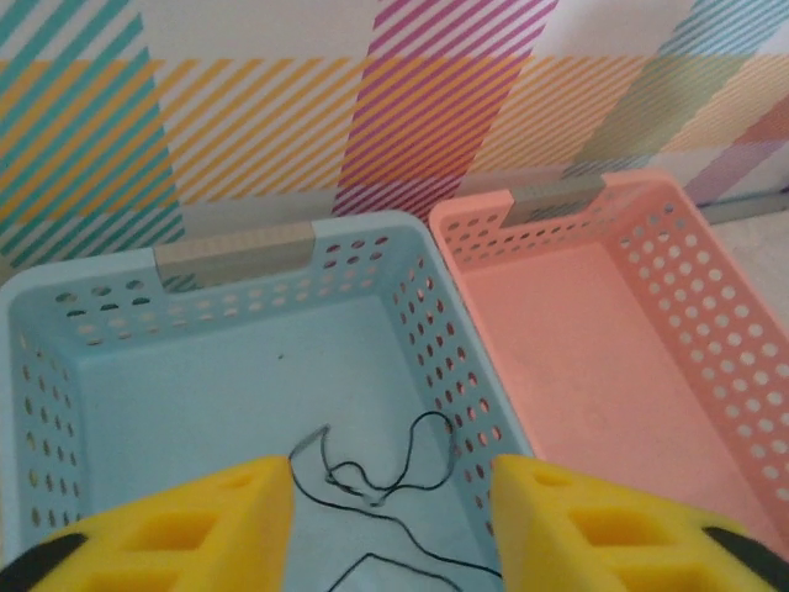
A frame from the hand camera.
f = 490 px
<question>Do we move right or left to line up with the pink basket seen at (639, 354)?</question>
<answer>Right</answer>
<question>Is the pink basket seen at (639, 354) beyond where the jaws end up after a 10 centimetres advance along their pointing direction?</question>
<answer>Yes</answer>
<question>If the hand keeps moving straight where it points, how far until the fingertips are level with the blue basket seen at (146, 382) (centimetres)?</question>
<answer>16.0 centimetres</answer>
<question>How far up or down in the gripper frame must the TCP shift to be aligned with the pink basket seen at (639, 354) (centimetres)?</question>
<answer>13.1 centimetres down</answer>
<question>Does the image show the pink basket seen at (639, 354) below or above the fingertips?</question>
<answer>Above</answer>
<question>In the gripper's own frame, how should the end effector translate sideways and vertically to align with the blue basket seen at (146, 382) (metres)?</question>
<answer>0.139 metres to the left; 0.093 metres down</answer>
